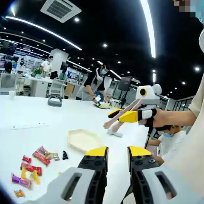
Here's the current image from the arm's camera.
From the viewpoint of this photo, pixel (123, 28) is 1.95 metres away.
The photo places the pale beige hexagonal tray container at (82, 139) at a depth of 0.51 metres.
In camera coordinates, pixel (100, 152) has a depth of 0.09 metres.
The actual distance between the pale beige hexagonal tray container at (82, 139) and pixel (123, 28) is close to 2.90 metres.
The distance between the lens and pixel (139, 49) is 2.73 metres.
The 3D distance between pixel (173, 40) and pixel (137, 45) comes to 1.35 metres.
Between pixel (138, 90) and pixel (113, 101), the lens is nearest to pixel (138, 90).
